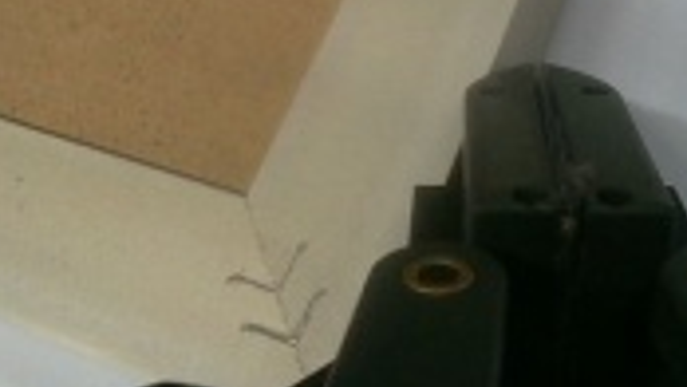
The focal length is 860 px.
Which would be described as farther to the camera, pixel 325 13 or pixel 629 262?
pixel 325 13

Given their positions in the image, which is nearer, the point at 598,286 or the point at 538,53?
the point at 598,286

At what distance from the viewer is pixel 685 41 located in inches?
4.55

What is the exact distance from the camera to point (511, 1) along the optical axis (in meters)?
0.11

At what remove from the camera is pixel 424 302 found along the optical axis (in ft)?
0.23

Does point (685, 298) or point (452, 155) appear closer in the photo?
point (685, 298)

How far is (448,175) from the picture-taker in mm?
103

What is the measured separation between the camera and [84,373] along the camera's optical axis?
0.12m

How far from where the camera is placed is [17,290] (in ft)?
0.42

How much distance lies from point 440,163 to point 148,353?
0.04 m

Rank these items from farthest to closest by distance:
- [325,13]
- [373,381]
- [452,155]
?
[325,13] > [452,155] > [373,381]

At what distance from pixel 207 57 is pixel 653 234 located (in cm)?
9.2

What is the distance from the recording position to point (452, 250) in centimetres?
7.6

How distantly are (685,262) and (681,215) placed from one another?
10 mm

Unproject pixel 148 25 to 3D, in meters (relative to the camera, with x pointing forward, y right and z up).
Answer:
(0.157, -0.035, 0.030)

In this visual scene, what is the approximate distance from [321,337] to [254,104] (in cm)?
4.7

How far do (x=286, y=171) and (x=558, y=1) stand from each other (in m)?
0.05

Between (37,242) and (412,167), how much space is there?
0.06m

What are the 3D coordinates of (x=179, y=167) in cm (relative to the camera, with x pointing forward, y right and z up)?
(13.7, -2.5, 0.4)

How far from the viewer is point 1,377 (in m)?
0.12

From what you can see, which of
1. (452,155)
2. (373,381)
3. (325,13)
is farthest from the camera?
(325,13)

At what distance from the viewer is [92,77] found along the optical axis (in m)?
0.16

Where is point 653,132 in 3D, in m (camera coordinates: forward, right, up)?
(0.113, 0.042, 0.008)
